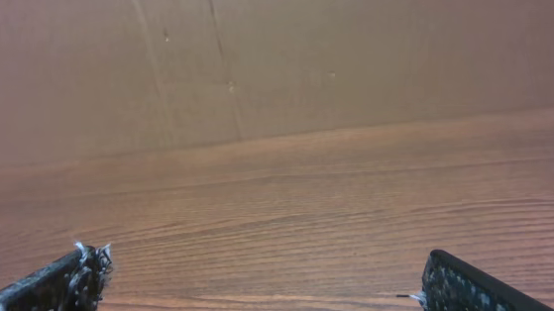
distance from the spot at pixel (31, 48) to the brown cardboard wall at (251, 51) is roughly 0.448 m
In camera coordinates, the spot at pixel (487, 265) has a depth of 0.304 m.
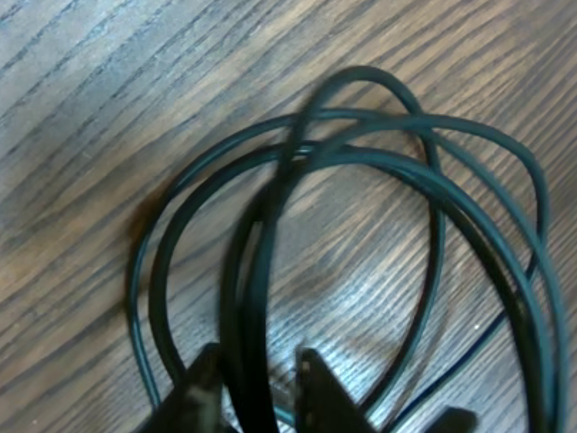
distance from the spot at pixel (103, 72) to the spot at pixel (490, 172) is roughly 0.141 m
In camera coordinates, the coil at (436, 233) has a depth of 0.176 m.
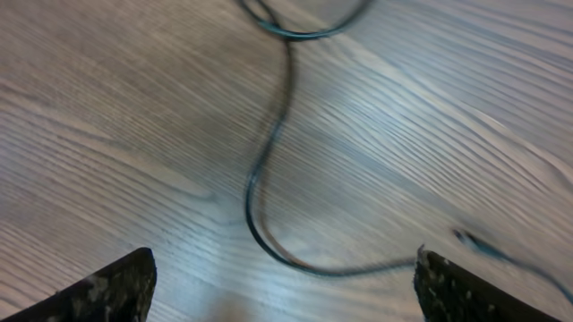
distance from the spot at pixel (405, 133) to the spot at pixel (558, 210) is roughly 0.145 m
In camera coordinates, the spot at pixel (103, 241) has a depth of 0.257 m.
